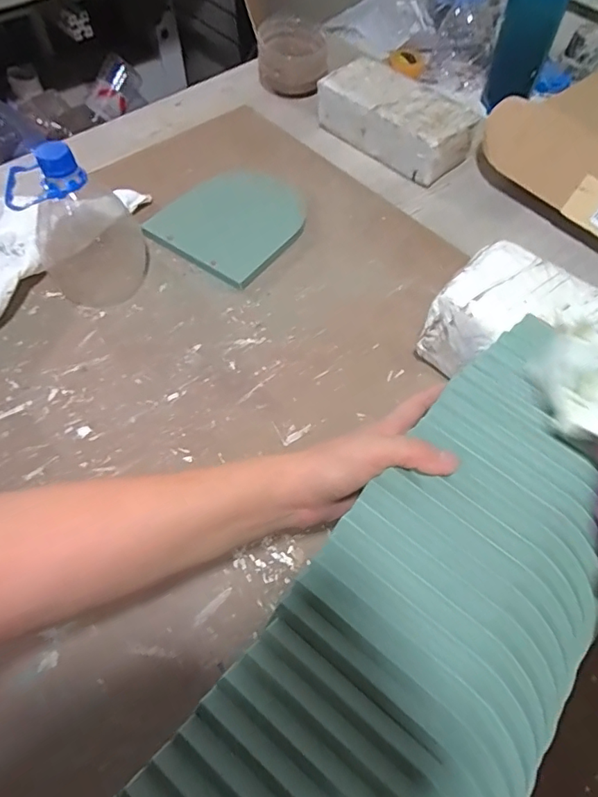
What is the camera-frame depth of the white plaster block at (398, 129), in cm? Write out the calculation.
Opposite edges: (320, 80), (465, 158)
Physical span across the view ≈ 22.5 cm
Span in the image = √((465 - 320)² + (158 - 80)²) = 165 px
Focal length ≈ 490 px
Depth = focal length · physical span / span in the image = 490 · 22.5 / 165 = 66.8 cm
